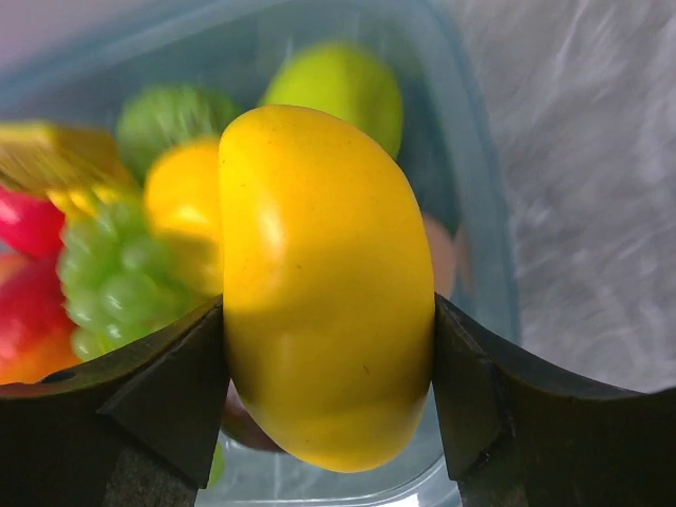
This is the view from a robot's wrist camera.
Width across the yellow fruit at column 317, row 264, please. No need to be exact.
6cm or so.
